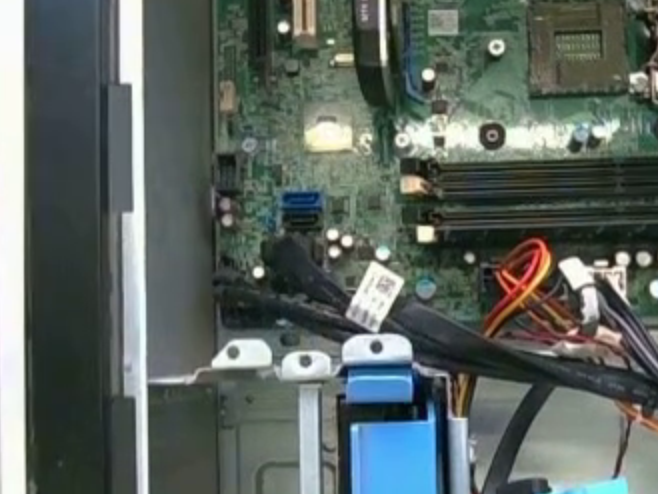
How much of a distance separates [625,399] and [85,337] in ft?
0.62

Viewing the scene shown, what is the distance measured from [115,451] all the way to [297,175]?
184 millimetres

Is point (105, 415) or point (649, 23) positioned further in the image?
point (649, 23)

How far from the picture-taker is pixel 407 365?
0.647 feet

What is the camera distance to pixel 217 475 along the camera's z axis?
344 mm

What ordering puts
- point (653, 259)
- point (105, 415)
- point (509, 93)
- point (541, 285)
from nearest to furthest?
point (105, 415)
point (541, 285)
point (653, 259)
point (509, 93)

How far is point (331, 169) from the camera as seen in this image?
35.0cm

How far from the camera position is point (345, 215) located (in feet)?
1.13

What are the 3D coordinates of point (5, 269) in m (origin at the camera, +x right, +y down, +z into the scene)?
(-0.149, 0.011, 0.382)

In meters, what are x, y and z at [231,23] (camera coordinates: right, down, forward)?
(-0.042, -0.097, 0.366)

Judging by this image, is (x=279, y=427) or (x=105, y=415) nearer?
(x=105, y=415)

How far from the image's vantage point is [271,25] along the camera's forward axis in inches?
14.12

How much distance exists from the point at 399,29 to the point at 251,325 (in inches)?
5.34

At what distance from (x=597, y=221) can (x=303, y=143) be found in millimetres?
129

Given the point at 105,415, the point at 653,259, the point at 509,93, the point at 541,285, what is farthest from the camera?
the point at 509,93

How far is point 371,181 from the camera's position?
34.7cm

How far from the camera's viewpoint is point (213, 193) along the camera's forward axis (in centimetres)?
33.8

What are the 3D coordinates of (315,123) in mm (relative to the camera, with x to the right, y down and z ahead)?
(-5, -53, 354)

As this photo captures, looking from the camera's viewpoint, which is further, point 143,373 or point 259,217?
point 259,217

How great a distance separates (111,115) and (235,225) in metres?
0.15

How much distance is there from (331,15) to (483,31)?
66 millimetres

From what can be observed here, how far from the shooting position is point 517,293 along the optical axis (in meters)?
0.27

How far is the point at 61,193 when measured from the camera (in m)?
0.20
